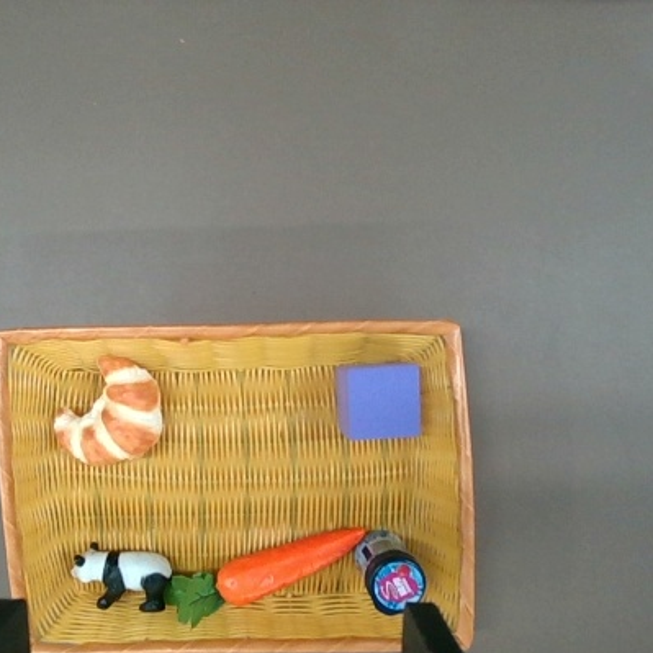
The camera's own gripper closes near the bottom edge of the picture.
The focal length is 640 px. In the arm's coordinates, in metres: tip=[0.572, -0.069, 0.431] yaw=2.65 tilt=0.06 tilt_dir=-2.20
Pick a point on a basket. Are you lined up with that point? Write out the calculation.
Basket: at (252, 467)
Going straight down, the gripper lands at: (241, 455)
Error right in the image: about 0.010 m
Error up in the image: about -0.012 m
Image right, in the arm's axes = (cos(yaw), sin(yaw)) = (cos(2.65), sin(2.65)) = (-0.882, 0.472)
Image up, in the arm's axes = (-sin(yaw), cos(yaw)) = (-0.472, -0.882)
Move = error right * image right + error up * image up = 0.010 * (-0.882, 0.472) + (-0.012) * (-0.472, -0.882) = (-0.003, 0.015) m
Target = tip + move = (0.572, -0.069) + (-0.003, 0.015) = (0.569, -0.054) m
Distance to move = sqrt((-0.003)^2 + 0.015^2) = 0.015 m
Lined up (within 0.02 m)? 0.015 < 0.02, so yes
